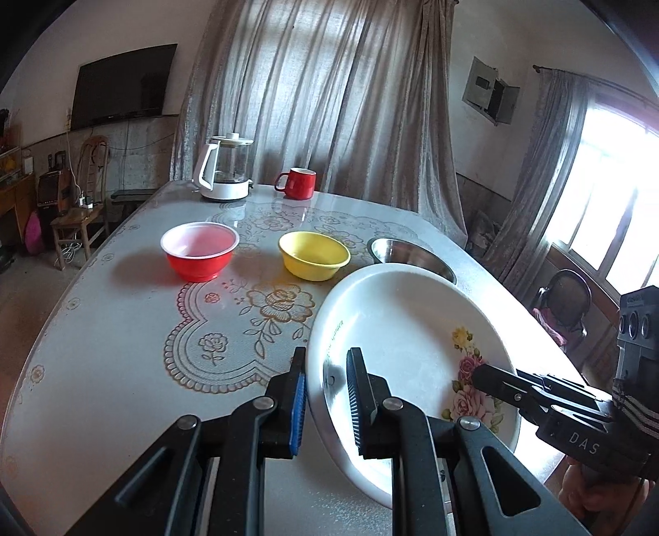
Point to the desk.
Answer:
(103,371)

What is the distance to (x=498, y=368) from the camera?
0.131 metres

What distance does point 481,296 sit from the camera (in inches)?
20.47

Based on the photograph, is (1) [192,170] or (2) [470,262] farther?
(1) [192,170]

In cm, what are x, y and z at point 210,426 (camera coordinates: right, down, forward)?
(-3.9, 4.7, 7.0)

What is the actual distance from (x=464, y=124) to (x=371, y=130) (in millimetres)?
1158

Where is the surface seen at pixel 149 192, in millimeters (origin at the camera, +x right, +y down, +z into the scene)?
(-1350, -724, 1469)

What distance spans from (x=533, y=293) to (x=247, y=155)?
264.9 cm

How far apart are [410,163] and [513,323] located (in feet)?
5.335

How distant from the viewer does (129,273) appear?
296 mm

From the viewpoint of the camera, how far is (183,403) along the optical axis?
185mm

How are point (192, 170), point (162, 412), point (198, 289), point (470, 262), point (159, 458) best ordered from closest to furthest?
1. point (159, 458)
2. point (162, 412)
3. point (198, 289)
4. point (470, 262)
5. point (192, 170)

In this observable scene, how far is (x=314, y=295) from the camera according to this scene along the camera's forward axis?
37.0cm

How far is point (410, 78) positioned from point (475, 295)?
5.939ft

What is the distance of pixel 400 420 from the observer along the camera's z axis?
0.069 metres

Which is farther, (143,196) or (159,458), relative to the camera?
(143,196)

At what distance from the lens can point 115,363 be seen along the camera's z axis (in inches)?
7.30

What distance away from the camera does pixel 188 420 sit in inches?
2.60
